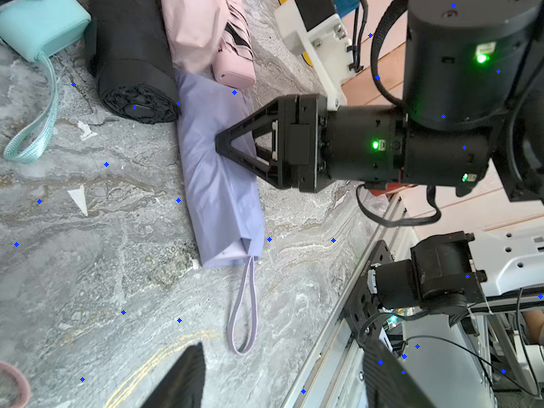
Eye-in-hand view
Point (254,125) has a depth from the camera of 22.8 cm.
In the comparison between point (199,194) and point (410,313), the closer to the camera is point (199,194).
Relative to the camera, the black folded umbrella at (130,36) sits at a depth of 21.7 cm.
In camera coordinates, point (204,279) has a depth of 24.6 cm.
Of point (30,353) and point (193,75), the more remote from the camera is point (193,75).
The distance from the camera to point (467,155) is 17.4 cm.
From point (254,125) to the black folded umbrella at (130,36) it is 11.1 cm.
